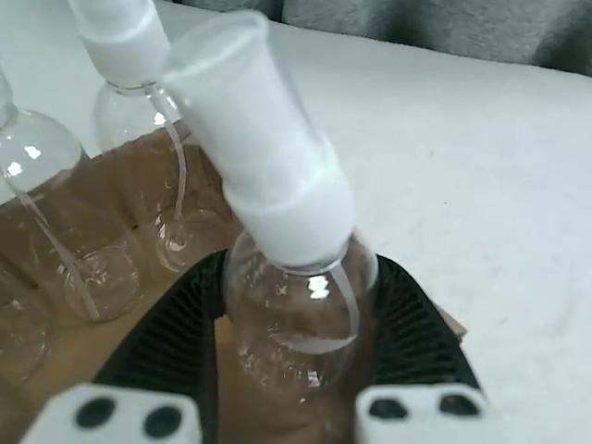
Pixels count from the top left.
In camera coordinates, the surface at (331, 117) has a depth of 31.3 centimetres.
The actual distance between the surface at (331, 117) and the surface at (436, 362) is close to 24.8 centimetres.
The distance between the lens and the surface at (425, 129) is 30.9 centimetres.
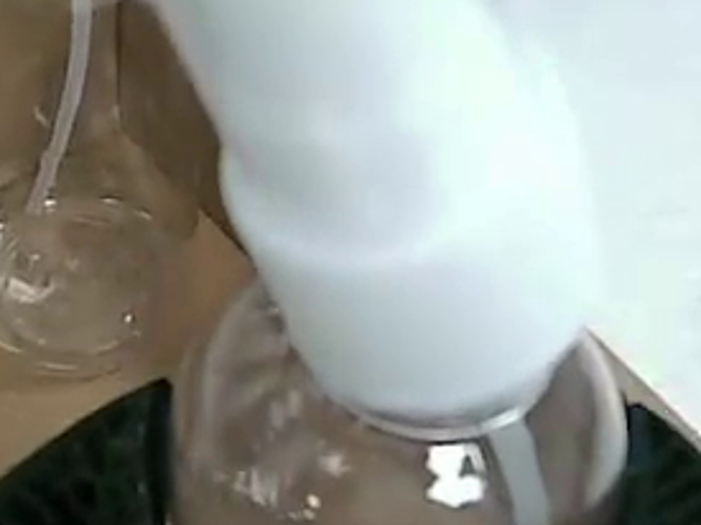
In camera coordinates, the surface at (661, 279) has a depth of 24.7 centimetres.
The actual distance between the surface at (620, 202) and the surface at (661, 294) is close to 2.6 centimetres.
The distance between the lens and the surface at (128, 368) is 21.4 centimetres.
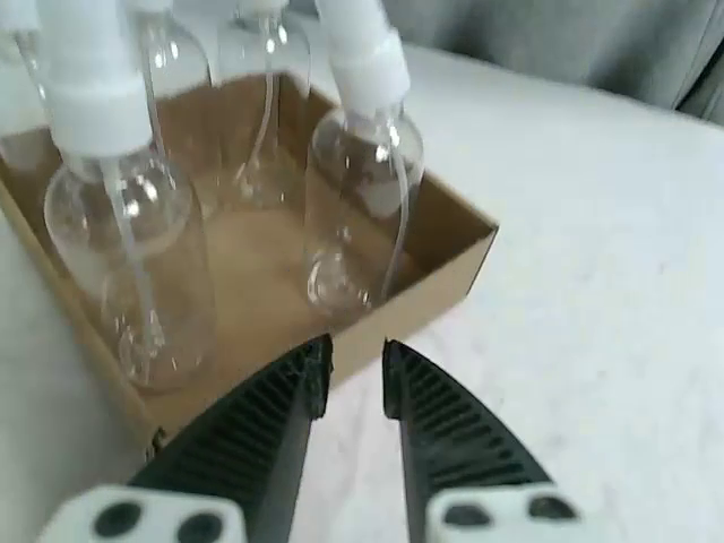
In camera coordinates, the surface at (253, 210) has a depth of 28.1 centimetres.
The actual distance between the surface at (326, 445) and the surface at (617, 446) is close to 12.6 centimetres.
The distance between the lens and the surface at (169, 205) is 15.5 centimetres.
